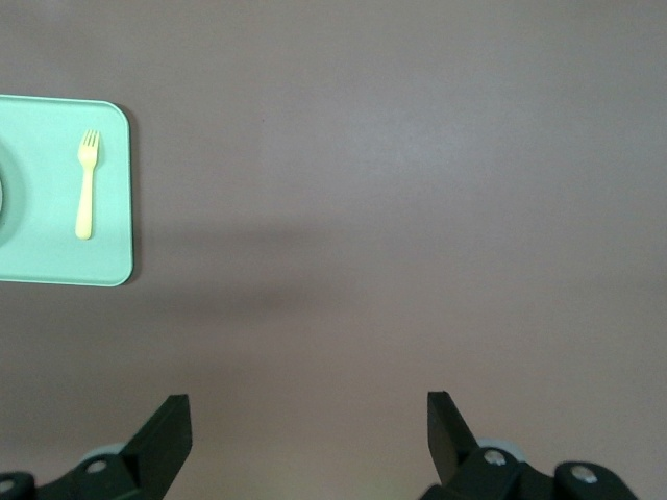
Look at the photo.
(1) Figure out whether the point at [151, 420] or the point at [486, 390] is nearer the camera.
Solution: point at [151, 420]
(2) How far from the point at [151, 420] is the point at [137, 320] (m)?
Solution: 0.550
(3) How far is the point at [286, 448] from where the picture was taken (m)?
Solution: 0.654
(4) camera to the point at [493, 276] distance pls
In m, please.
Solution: 0.605
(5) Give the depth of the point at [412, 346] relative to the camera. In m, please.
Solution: 0.624
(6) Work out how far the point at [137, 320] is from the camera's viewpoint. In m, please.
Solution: 0.617
